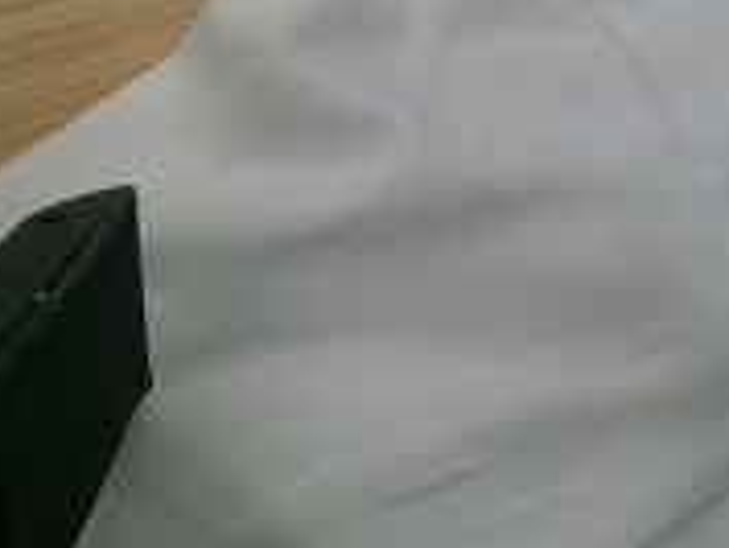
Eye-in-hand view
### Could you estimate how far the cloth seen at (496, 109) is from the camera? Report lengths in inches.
The depth is 5.0 inches.

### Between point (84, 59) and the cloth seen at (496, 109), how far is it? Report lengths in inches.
Looks like 2.4 inches.

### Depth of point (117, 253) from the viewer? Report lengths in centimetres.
Point (117, 253) sits about 8.6 centimetres away.

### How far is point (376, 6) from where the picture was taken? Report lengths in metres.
Roughly 0.135 metres.

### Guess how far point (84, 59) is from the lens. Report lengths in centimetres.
Estimated at 13.2 centimetres.

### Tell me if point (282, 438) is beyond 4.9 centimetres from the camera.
Yes

